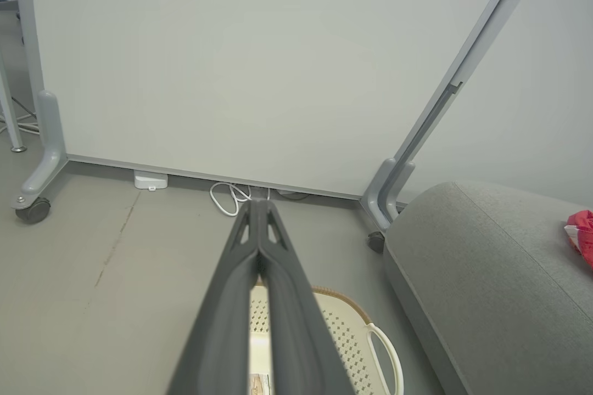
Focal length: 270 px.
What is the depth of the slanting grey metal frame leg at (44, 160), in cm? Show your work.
Real size ≈ 28.6 cm
Edges: (29, 223), (58, 106)
Size in pixels = sqrt((58 - 29)^2 + (223 - 106)^2) = 121 px
Depth = focal length * real size / size in pixels = 270 * 28.6 / 121 = 63.8 cm
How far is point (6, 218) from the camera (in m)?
0.593
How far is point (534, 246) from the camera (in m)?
0.420
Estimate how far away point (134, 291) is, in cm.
54.6
